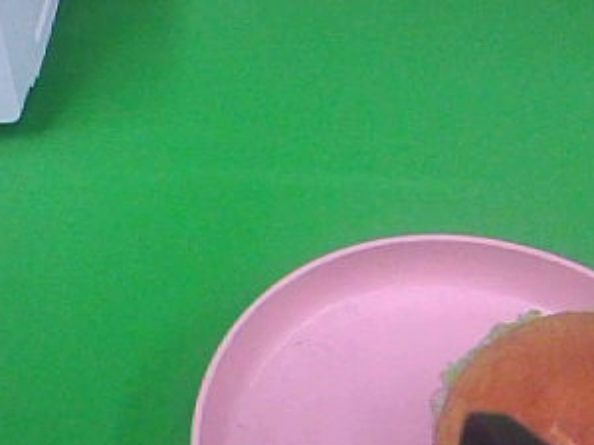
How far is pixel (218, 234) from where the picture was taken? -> 0.482 meters.
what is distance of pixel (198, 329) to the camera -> 0.440 meters.
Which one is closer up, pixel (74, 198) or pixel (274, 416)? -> Pixel (274, 416).
